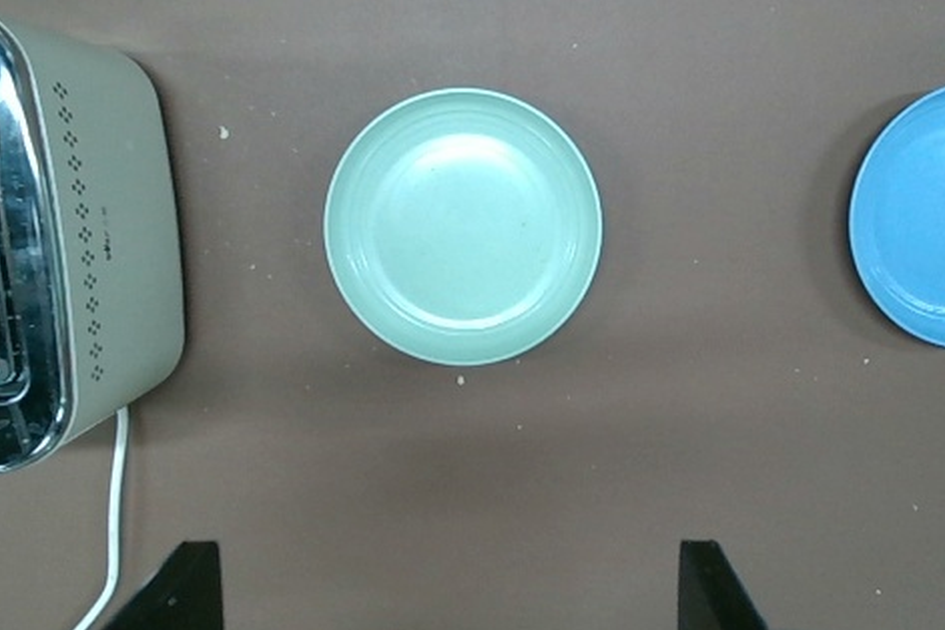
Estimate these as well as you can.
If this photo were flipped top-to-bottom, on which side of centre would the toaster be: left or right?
left
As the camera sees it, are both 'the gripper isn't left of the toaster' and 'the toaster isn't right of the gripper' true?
yes
